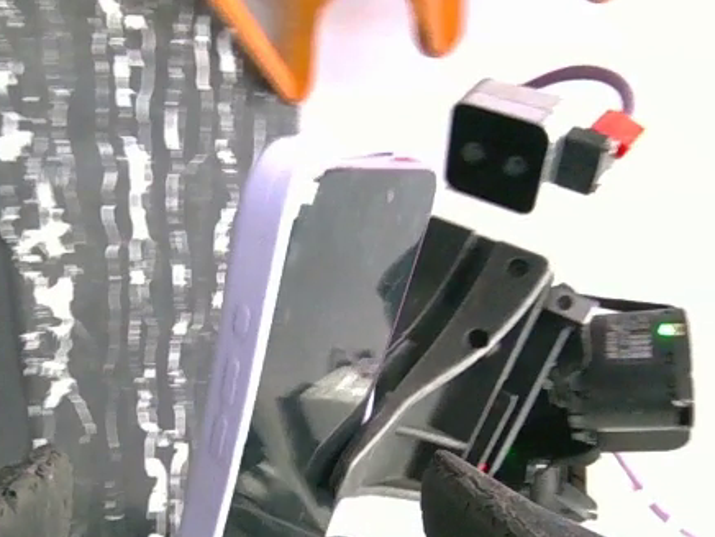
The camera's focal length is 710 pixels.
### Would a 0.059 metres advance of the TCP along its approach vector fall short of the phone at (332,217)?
Nope

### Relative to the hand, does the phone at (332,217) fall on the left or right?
right

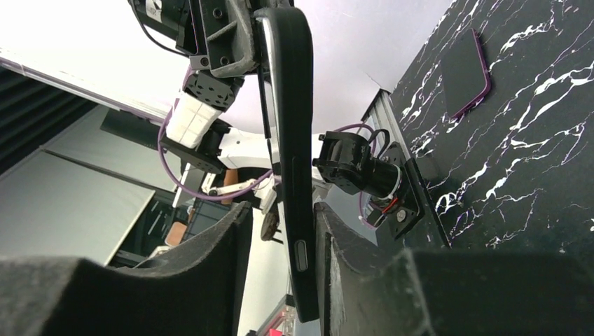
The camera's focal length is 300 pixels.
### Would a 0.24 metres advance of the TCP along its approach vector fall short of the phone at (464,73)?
Yep

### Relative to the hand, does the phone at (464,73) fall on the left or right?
right

